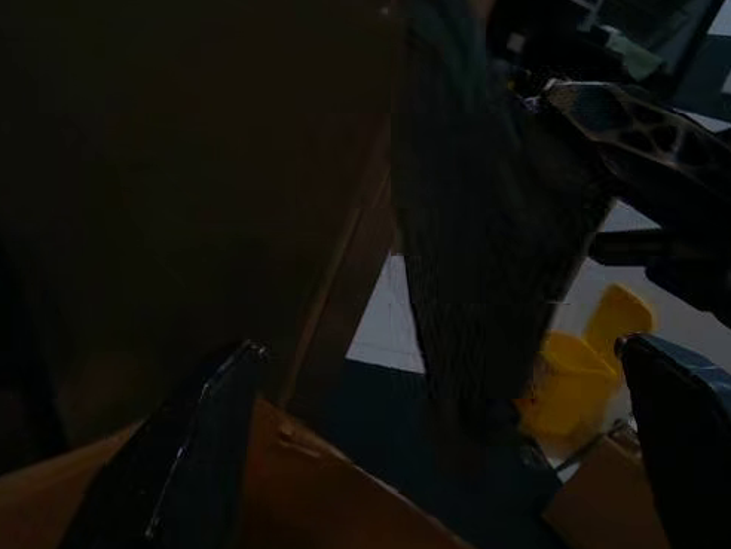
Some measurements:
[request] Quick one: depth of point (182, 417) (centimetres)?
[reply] Point (182, 417) appears at a camera distance of 8.1 cm.
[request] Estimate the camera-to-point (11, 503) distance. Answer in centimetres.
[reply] The range from the camera to point (11, 503) is 34.4 cm.
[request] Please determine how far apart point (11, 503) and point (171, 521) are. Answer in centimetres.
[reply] Taking depth into account, point (11, 503) and point (171, 521) are 34.0 cm apart.
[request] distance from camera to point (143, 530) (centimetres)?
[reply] Relative to the camera, point (143, 530) sits at a depth of 6.7 cm.
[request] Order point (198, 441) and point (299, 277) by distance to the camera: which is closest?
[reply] Of point (198, 441) and point (299, 277), nearest the camera position is point (198, 441).
